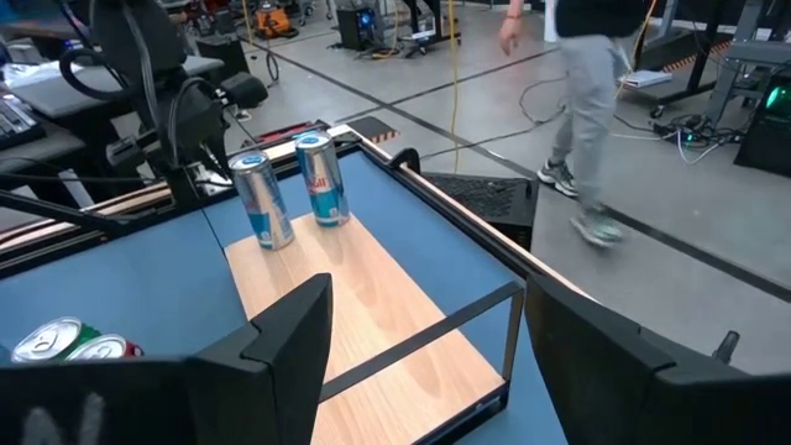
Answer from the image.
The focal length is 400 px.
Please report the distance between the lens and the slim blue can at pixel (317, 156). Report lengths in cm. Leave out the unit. 54.4
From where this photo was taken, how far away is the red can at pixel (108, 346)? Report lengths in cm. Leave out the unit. 36.5
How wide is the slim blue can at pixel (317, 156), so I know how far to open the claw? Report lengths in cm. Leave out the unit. 4.9
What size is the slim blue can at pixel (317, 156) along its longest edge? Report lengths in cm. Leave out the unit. 13.8
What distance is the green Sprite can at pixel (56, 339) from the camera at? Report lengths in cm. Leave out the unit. 37.6
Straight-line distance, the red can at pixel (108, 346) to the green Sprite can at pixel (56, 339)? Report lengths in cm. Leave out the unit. 5.9
